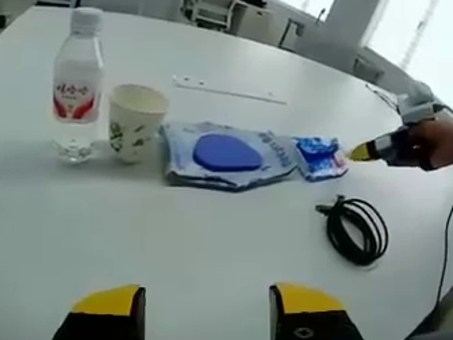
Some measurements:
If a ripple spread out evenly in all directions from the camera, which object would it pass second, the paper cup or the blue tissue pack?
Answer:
The blue tissue pack
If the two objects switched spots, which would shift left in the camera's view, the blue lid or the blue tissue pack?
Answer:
The blue tissue pack
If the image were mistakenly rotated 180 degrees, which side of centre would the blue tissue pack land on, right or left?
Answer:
Left
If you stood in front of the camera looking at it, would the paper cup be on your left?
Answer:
No
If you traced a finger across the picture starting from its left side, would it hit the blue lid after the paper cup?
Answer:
Yes
